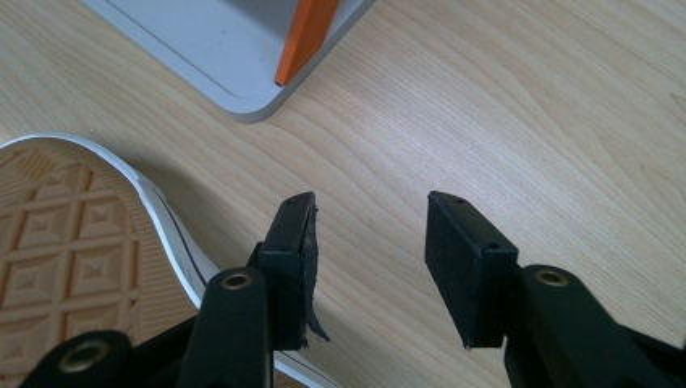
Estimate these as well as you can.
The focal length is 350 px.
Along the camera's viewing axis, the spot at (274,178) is 20.7 centimetres out.
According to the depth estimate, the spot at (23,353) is 12.4 centimetres from the camera.
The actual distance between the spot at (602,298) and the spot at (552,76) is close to 13.9 centimetres.
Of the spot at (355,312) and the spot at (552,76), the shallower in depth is the spot at (355,312).
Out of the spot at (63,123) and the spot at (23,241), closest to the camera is the spot at (23,241).
